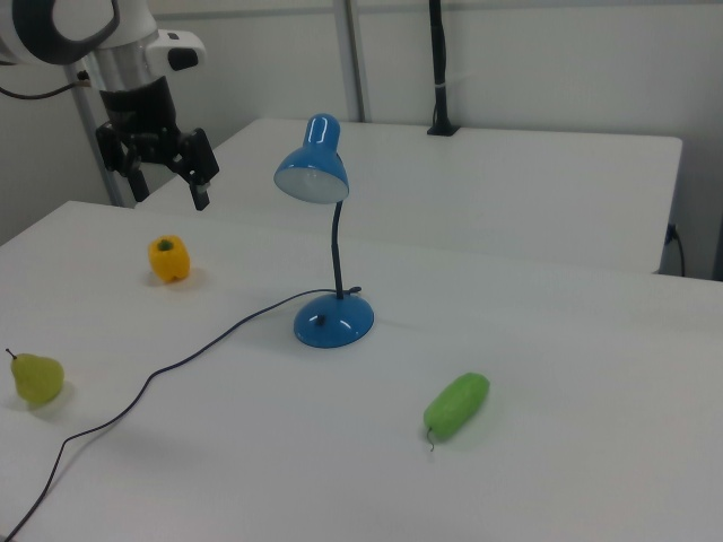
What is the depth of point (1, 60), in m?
0.667
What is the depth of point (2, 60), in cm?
66.6
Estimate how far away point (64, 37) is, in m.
0.630
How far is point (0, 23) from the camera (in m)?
0.613
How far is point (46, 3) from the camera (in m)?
0.609
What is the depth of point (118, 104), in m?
0.758
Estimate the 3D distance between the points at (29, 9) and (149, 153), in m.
0.238
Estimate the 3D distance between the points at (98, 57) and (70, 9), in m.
0.092
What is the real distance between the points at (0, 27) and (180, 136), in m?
0.224
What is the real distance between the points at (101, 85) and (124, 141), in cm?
9.7
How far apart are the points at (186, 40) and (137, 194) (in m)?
0.218
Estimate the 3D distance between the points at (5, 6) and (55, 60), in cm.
6.0
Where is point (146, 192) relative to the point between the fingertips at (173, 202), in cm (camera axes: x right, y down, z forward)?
-4.0, -1.5, 1.5
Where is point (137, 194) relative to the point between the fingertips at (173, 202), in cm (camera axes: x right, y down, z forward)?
-4.6, -1.0, 0.0
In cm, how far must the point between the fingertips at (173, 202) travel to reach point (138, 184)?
5.0
